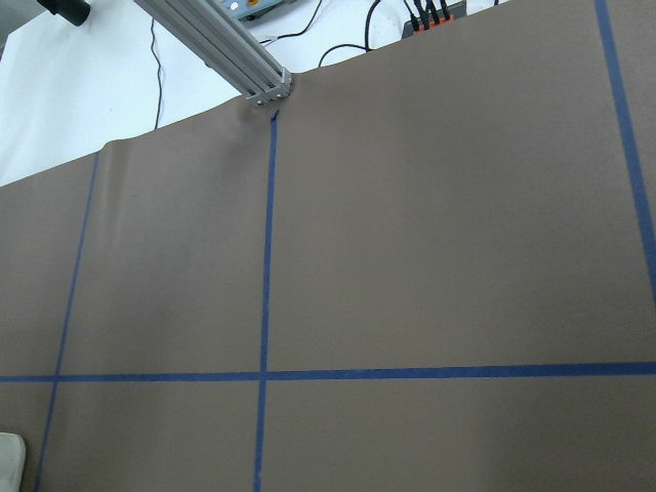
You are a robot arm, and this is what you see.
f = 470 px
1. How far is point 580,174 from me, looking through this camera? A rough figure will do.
44 cm
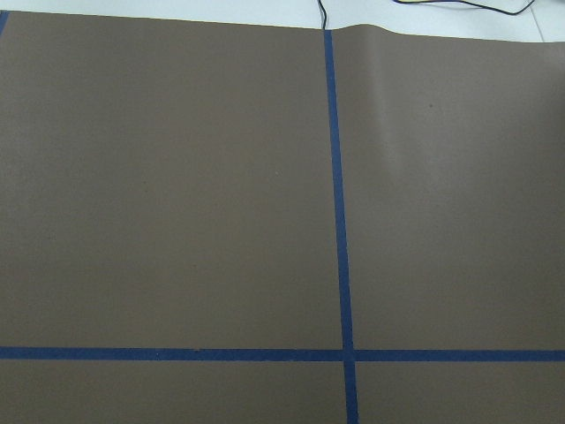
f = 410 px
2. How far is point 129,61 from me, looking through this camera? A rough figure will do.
48 cm
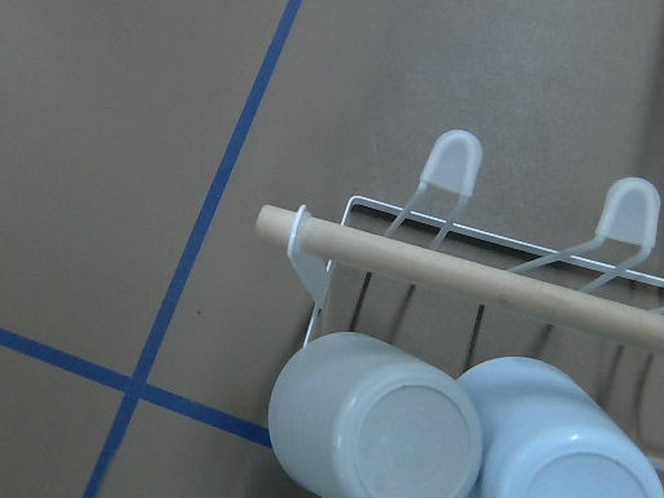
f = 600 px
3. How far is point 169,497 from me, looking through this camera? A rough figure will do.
36 cm
